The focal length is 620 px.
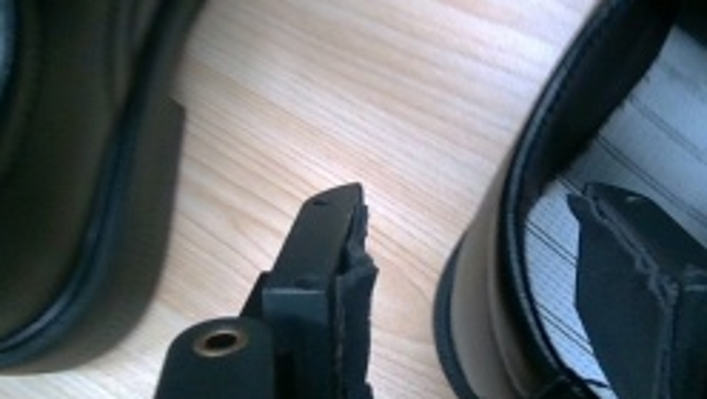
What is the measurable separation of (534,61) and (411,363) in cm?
10.5

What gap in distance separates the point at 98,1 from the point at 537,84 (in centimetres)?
13.0

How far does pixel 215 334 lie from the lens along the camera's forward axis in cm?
7.0

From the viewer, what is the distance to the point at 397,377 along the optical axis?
193mm

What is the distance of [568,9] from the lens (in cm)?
19.8

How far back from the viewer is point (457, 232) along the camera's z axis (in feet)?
0.642

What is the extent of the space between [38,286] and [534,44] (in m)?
0.161

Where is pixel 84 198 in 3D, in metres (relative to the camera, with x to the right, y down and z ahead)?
(-0.073, 0.000, 0.178)

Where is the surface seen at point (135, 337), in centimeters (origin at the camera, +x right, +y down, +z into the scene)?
(-7.1, 4.5, 21.2)

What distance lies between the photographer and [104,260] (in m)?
0.185

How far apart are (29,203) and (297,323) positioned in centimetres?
11.1

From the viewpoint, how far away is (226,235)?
0.211 meters

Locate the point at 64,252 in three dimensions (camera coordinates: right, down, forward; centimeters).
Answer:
(-7.6, 1.4, 17.4)

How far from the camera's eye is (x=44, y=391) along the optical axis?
21.6 centimetres

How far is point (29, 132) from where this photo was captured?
153 millimetres

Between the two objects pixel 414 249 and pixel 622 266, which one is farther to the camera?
pixel 414 249

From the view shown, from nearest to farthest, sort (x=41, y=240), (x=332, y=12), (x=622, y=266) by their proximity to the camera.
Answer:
(x=622, y=266)
(x=41, y=240)
(x=332, y=12)

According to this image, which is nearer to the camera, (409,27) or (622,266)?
(622,266)

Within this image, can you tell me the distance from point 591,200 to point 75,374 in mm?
185

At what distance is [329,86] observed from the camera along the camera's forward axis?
211 millimetres

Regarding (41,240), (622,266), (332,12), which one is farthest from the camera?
(332,12)

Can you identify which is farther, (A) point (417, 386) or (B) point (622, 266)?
(A) point (417, 386)
